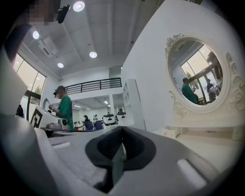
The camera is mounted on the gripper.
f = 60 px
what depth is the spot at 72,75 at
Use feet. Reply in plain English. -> Approximately 13.7 ft.
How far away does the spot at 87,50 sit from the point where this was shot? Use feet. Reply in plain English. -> The depth is 11.6 ft.
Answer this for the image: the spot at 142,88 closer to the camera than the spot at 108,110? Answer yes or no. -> Yes
